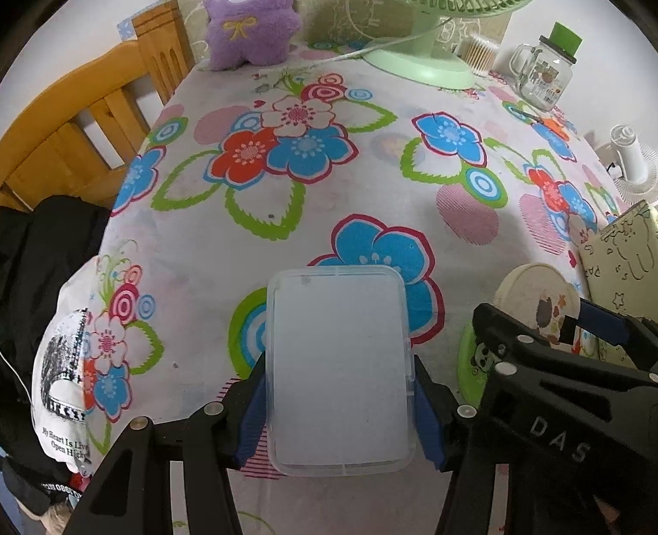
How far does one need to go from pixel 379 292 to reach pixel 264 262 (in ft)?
0.27

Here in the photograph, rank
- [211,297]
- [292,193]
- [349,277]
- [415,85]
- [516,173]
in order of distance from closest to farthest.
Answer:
[349,277] < [211,297] < [292,193] < [516,173] < [415,85]

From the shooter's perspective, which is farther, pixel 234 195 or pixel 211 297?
pixel 234 195

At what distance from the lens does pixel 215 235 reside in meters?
0.17

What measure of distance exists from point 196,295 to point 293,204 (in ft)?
0.29

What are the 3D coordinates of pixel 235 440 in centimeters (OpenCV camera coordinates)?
(-2.8, 4.9, 6.2)

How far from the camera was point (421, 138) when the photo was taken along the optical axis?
0.22 m

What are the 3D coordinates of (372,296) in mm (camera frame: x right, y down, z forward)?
(17, 11, 106)

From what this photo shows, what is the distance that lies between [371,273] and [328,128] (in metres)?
0.17

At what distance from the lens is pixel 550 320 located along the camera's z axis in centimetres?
11.6

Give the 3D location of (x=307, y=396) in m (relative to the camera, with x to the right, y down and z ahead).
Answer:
(-0.008, 0.047, 0.090)

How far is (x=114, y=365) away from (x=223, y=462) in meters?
0.14

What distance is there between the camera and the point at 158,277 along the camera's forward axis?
155mm

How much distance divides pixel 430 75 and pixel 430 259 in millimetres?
284

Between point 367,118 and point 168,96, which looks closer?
point 367,118

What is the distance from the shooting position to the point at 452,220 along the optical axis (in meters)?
0.18

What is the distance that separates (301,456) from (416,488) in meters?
0.08

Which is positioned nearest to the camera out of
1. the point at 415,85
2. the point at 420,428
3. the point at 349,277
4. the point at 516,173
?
the point at 420,428

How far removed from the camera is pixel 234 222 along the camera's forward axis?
17.2 cm

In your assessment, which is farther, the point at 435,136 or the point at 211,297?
the point at 435,136

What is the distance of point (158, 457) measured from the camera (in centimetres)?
5.3

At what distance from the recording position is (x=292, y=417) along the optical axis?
0.284 ft

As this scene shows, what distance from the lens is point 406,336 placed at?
0.10 metres
